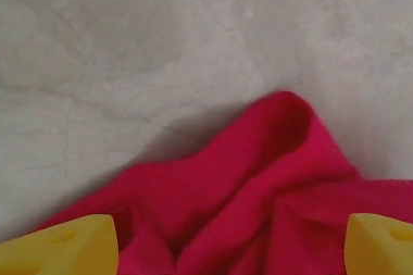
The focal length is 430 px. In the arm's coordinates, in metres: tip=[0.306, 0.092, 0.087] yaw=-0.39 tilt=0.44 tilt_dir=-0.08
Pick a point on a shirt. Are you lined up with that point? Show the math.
Shirt: pixel (266, 194)
Where the gripper would land: (151, 120)
Gap right in the image ≈ 0.038 m
Gap up in the image ≈ -0.032 m
Image right, in the arm's axes = (cos(yaw), sin(yaw)) = (cos(-0.39), sin(-0.39)) = (0.925, -0.380)
Image up, in the arm's axes = (-sin(yaw), cos(yaw)) = (0.380, 0.925)
Move = gap right * image right + gap up * image up = 0.038 * (0.925, -0.380) + (-0.032) * (0.380, 0.925) = (0.023, -0.044) m
Goal = tip + move = (0.306, 0.092) + (0.023, -0.044) = (0.329, 0.048) m
Distance to move = sqrt(0.023^2 + (-0.044)^2) = 0.050 m
Lined up (within 0.02 m)? 0.050 >= 0.02, so no
